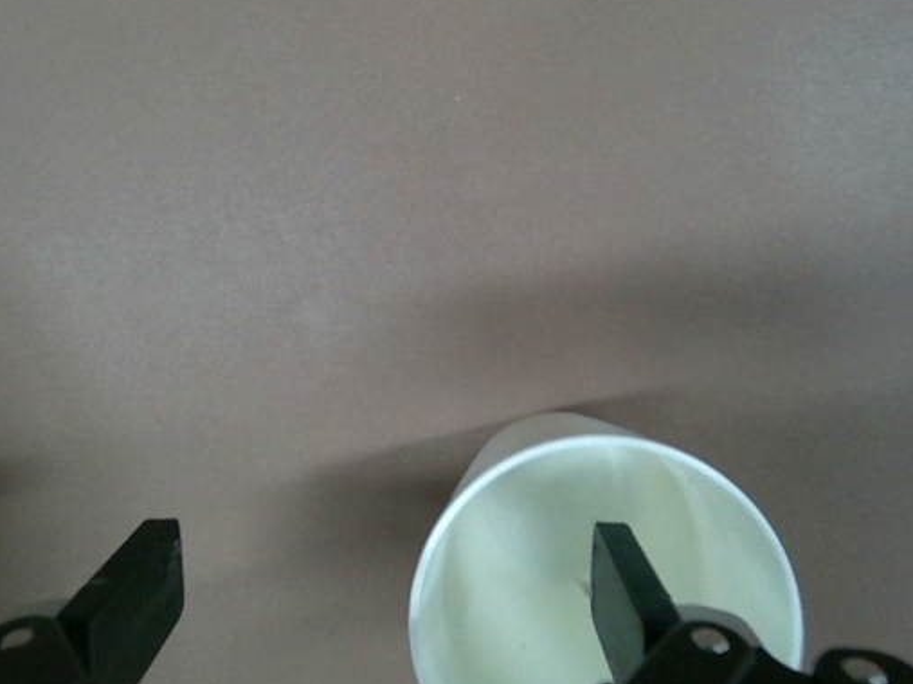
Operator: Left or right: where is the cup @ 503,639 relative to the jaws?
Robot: right
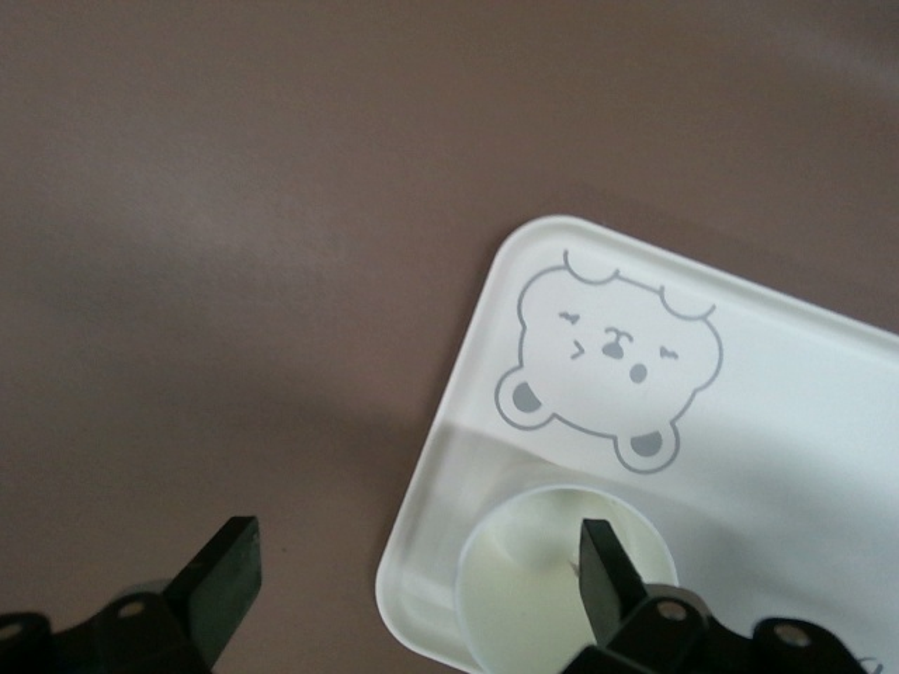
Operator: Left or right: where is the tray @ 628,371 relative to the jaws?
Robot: right
